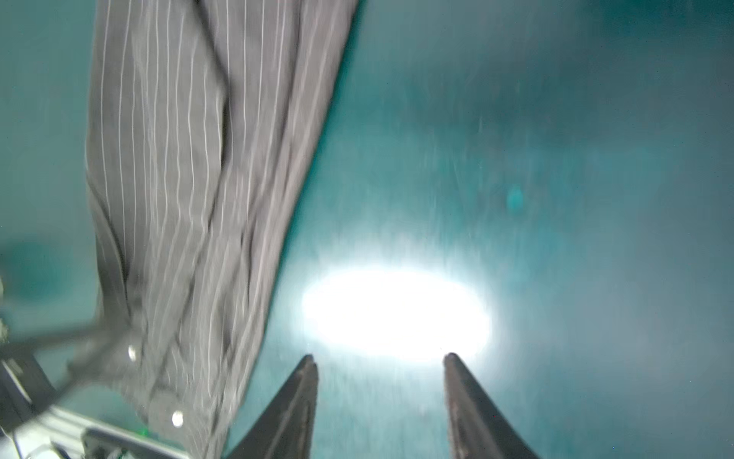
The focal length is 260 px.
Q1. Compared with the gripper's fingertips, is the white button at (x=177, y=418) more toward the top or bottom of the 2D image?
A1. Bottom.

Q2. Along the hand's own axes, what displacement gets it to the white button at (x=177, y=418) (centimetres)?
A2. Left 25.7 cm; down 28.4 cm; forward 13.7 cm.

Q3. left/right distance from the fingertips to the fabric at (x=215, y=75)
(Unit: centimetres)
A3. Left 13.5 cm.

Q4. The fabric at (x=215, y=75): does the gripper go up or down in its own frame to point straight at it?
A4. Up.

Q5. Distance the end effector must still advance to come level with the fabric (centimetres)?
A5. Around 19.8 cm.

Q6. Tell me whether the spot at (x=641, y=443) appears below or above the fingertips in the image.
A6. Below.

